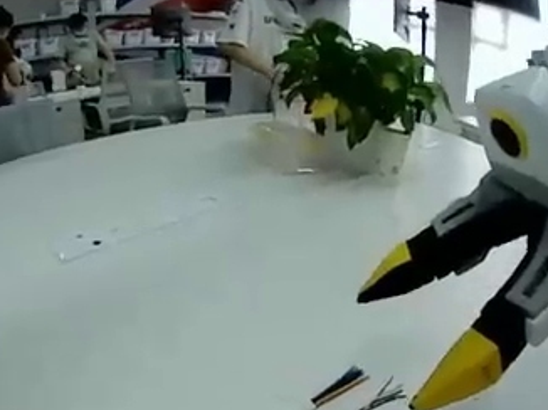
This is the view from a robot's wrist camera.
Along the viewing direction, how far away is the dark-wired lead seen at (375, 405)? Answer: 241 millimetres
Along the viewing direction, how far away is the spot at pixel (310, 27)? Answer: 765 millimetres
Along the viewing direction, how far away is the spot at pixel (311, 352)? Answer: 290 millimetres
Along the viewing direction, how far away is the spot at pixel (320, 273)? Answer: 406 millimetres
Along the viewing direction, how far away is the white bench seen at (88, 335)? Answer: 269 millimetres
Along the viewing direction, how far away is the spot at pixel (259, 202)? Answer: 576 millimetres
